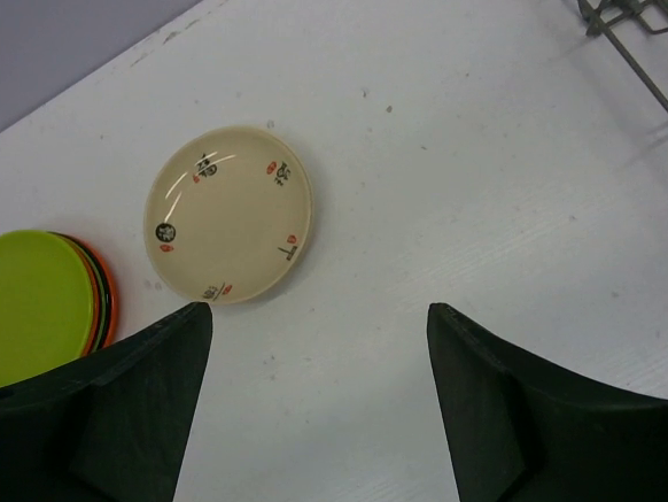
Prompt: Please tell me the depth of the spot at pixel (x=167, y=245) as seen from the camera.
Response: 0.393 m

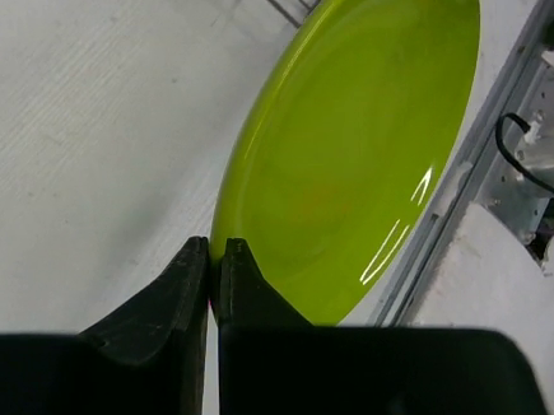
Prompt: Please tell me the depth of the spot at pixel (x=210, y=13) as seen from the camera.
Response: 0.396 m

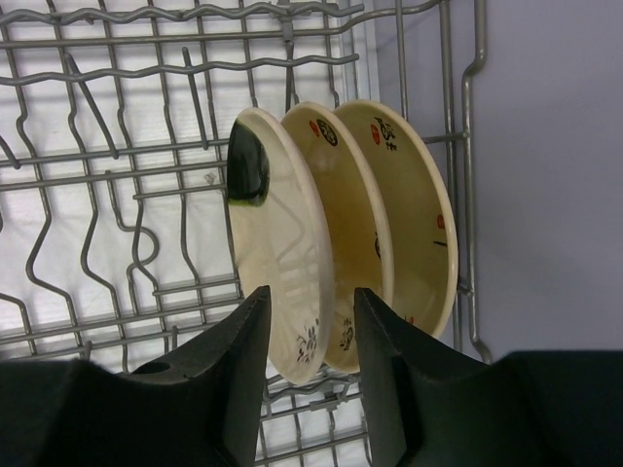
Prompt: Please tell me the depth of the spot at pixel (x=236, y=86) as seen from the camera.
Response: 0.265 m

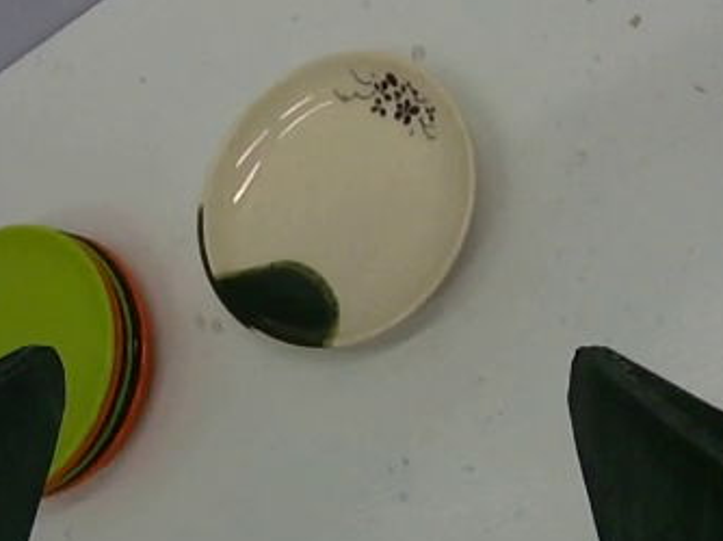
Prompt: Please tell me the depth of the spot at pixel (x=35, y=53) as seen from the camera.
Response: 0.553 m

